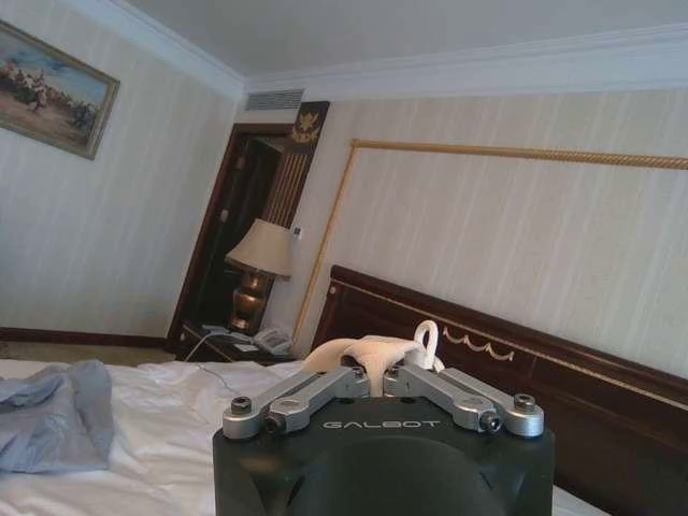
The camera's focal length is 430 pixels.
Locate the grey-blue garment and estimate the distance from the camera (metres). 53,414, 0.99 m
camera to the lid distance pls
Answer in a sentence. I don't see any lid in this image.
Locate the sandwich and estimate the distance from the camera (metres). I'd need a view that shows the sandwich, and this one doesn't.
